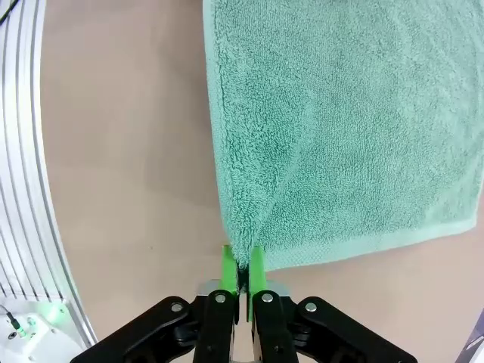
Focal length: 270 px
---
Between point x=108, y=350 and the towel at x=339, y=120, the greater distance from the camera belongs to the towel at x=339, y=120.
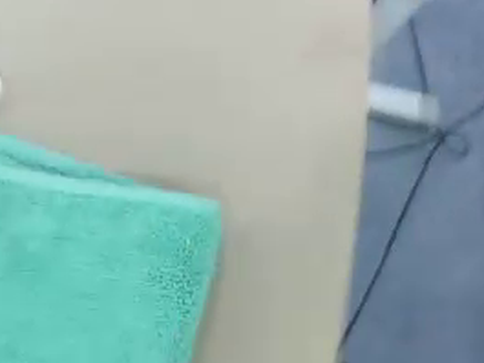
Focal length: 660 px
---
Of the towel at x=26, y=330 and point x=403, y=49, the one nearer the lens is the towel at x=26, y=330.
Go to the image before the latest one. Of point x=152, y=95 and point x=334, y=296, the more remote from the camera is point x=334, y=296.
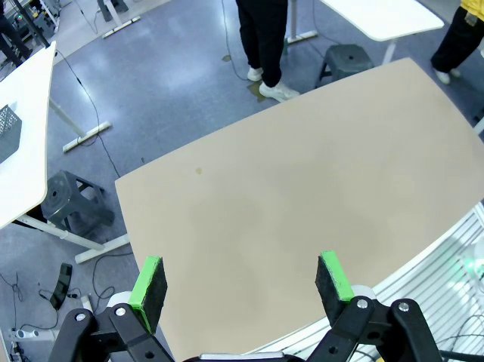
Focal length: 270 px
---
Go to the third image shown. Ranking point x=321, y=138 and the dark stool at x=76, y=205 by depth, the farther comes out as the dark stool at x=76, y=205.
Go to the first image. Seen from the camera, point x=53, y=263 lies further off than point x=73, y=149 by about 15.9 cm.
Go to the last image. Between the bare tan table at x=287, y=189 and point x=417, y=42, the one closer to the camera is the bare tan table at x=287, y=189.
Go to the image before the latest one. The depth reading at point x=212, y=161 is 36.1 cm.
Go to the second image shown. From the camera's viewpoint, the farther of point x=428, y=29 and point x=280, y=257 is point x=428, y=29.
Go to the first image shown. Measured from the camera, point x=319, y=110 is 16.5 cm away.
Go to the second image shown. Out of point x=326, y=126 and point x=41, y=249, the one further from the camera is point x=326, y=126.
